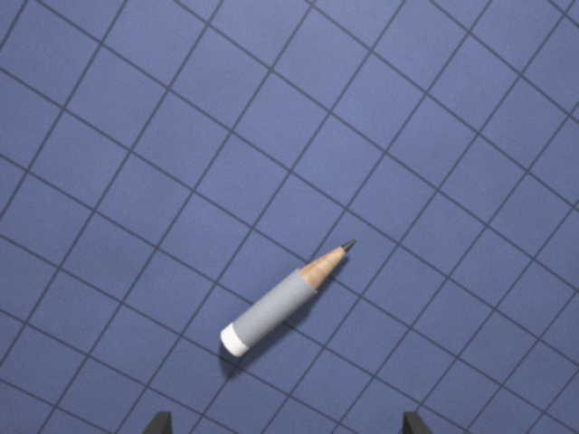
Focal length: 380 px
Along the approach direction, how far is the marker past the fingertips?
10.1 centimetres.
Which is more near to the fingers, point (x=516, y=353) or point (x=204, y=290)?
The closer one is point (x=204, y=290).
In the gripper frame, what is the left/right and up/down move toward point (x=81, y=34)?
That's 10.4 centimetres to the left and 12.8 centimetres up.
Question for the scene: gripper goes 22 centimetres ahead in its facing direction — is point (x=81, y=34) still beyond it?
No
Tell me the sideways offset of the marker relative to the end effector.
Looks like 0.4 centimetres to the left.
